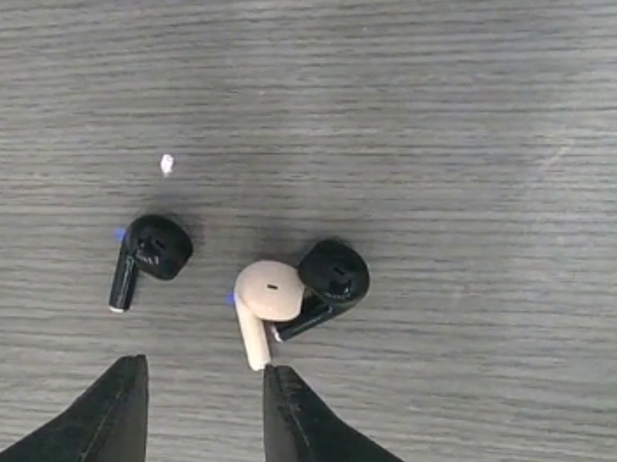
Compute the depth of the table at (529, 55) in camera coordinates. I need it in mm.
Close to 168 mm.
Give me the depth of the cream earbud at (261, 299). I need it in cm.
Maybe 17.2 cm.
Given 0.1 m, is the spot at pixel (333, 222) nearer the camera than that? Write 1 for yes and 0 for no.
0
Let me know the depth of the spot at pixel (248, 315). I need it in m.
0.180 m from the camera.
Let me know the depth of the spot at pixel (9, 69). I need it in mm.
177 mm.
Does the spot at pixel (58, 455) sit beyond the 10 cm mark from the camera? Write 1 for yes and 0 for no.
0
